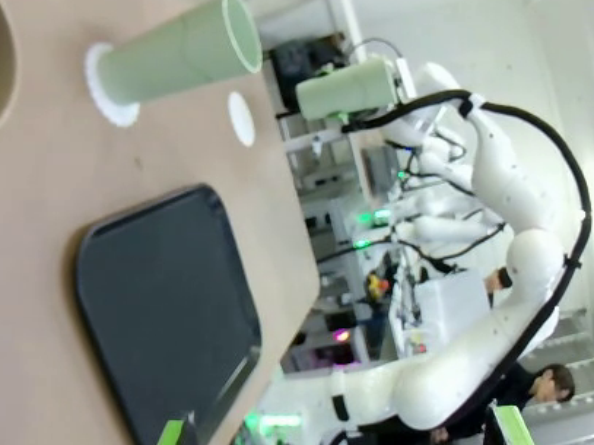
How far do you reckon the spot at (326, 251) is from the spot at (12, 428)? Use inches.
They're about 86.0 inches apart.
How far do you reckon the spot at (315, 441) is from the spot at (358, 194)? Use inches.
They're about 69.1 inches apart.
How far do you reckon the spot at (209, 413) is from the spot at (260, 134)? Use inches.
They're about 22.3 inches apart.
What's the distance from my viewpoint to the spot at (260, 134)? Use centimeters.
Estimated at 100.5 centimeters.
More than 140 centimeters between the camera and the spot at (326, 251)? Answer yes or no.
yes
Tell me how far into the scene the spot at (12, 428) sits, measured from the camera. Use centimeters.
About 32.6 centimeters.
